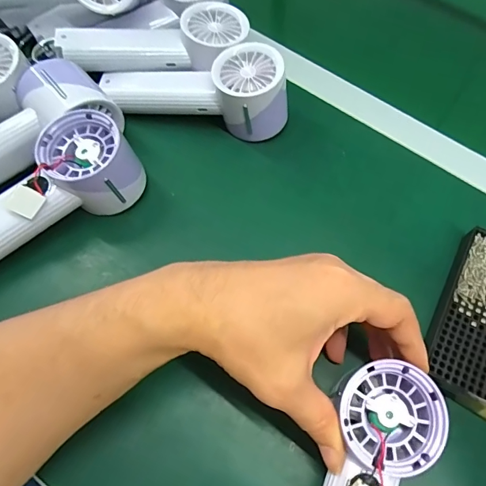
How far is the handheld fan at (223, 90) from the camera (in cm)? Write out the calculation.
Edge pixels: (110, 98), (282, 58)
Physical size ≈ 16.3 cm
Size in pixels = √((282 − 110)² + (98 − 58)²) = 177 px
Focal length ≈ 410 px
Depth = focal length × physical size ÷ size in pixels = 410 × 16.3 ÷ 177 = 37.8 cm
